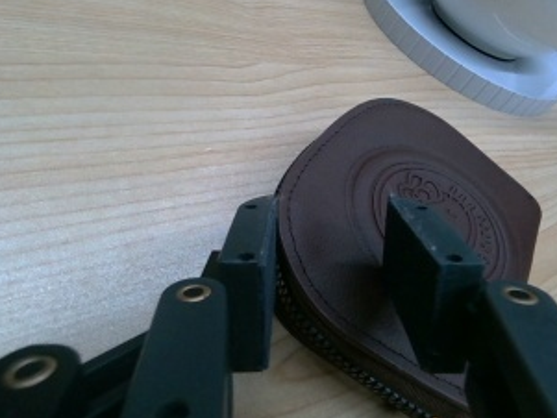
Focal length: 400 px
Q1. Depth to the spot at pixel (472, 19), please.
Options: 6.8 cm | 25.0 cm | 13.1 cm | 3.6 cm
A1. 25.0 cm

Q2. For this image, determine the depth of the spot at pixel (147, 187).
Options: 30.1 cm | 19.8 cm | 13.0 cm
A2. 13.0 cm

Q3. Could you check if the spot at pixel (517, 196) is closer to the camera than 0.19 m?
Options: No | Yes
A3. Yes

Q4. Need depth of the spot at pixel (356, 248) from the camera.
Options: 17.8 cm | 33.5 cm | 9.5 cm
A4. 9.5 cm

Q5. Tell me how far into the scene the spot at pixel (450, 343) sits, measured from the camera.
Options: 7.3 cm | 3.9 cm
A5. 7.3 cm

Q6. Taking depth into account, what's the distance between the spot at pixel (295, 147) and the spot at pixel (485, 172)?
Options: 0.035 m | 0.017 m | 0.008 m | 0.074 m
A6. 0.074 m

